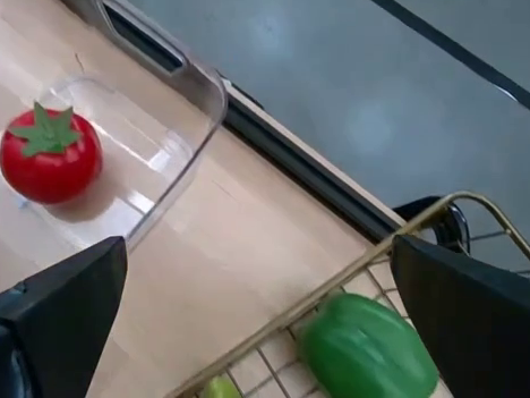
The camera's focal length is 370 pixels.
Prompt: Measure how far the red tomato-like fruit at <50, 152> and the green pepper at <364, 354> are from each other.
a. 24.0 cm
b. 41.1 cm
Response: a

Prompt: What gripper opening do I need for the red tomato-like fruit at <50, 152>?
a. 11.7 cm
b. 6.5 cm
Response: b

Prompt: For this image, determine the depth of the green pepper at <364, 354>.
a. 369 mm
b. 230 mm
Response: b

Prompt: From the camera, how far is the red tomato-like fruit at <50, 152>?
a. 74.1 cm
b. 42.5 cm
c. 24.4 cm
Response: c

